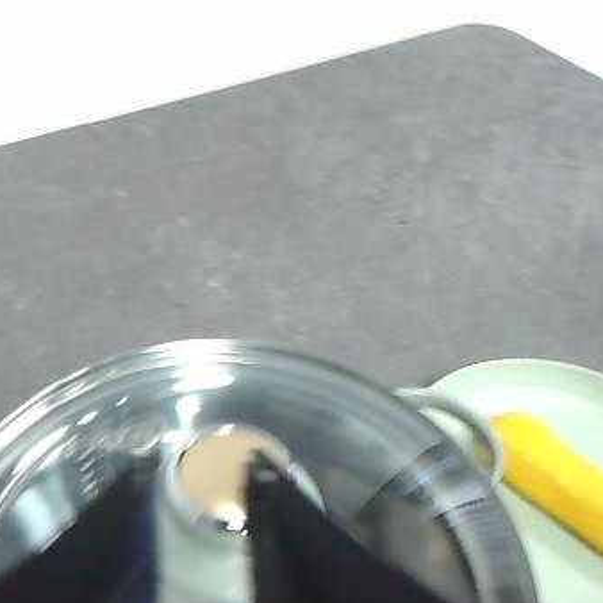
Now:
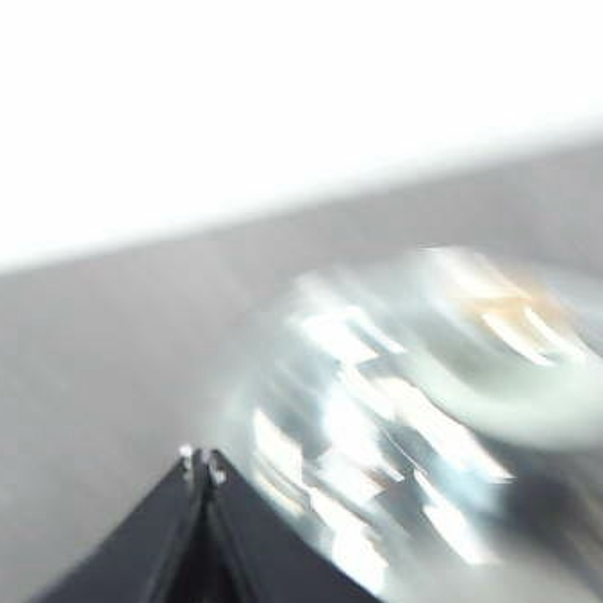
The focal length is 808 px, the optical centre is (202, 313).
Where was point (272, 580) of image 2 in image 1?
on the gripper
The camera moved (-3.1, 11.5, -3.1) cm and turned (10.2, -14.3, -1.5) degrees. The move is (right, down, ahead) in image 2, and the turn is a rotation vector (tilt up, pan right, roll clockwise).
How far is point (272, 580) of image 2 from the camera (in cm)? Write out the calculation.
Same point in image 1: it moves with the camera, so can't triangulate
Estimated depth ~ 8.7 cm
